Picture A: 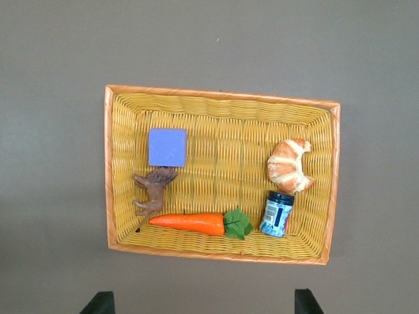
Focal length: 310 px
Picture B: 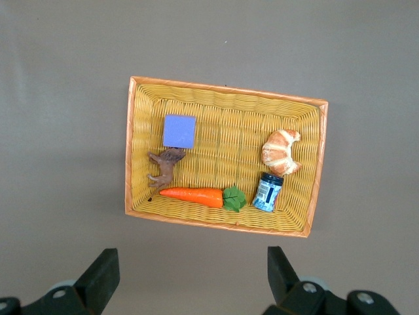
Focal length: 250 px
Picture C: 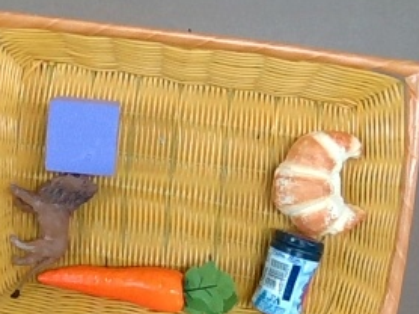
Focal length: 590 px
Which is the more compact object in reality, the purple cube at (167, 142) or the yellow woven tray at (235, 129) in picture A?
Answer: the purple cube
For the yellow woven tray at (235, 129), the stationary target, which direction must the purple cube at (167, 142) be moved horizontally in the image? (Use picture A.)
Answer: right
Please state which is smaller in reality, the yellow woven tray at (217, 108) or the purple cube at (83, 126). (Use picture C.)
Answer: the purple cube
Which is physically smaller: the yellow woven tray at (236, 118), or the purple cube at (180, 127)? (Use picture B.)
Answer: the purple cube
